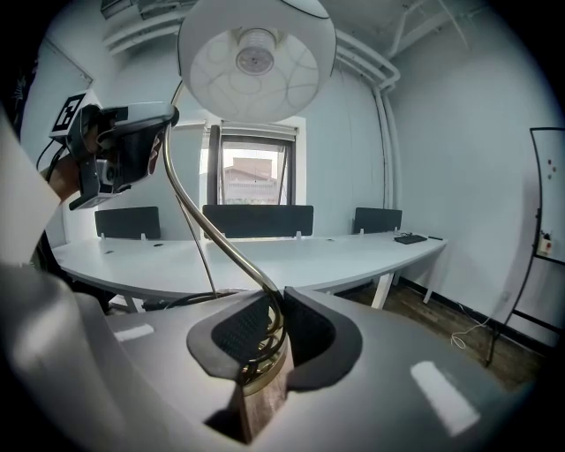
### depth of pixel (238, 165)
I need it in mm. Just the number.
1155

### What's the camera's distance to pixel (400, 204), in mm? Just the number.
1277

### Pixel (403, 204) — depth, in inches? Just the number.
51.0

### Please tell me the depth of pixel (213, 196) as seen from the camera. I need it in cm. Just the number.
104.8

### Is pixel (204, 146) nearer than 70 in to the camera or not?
Yes.

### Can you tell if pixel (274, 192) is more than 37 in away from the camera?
Yes.

